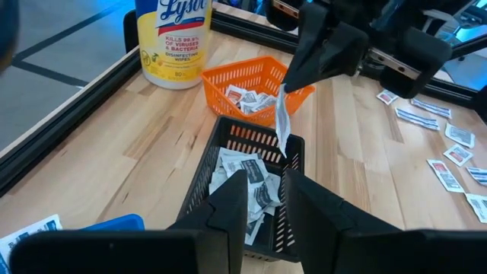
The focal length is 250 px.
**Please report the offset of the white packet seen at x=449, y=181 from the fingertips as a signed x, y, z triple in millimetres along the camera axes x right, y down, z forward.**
(325, 50, 290)

